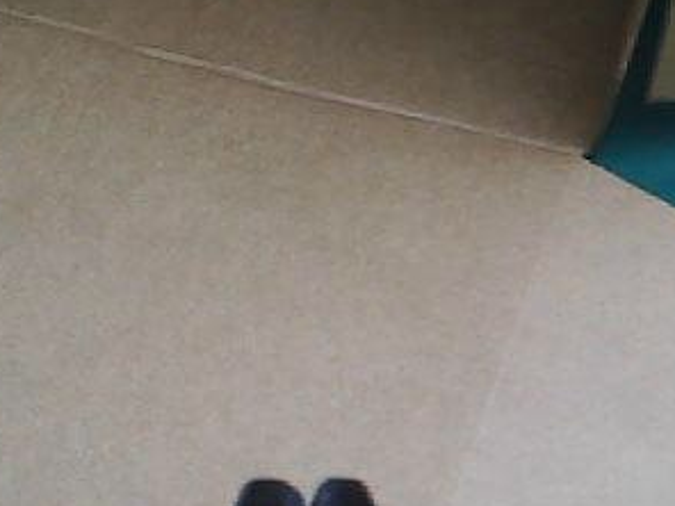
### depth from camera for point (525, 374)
That's 29.2 centimeters.

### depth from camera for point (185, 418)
That's 28.9 centimeters.

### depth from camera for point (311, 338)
That's 30.2 centimeters.

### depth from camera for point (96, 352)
That's 30.2 centimeters.

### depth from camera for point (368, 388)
That's 29.1 centimeters.

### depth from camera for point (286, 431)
That's 28.5 centimeters.

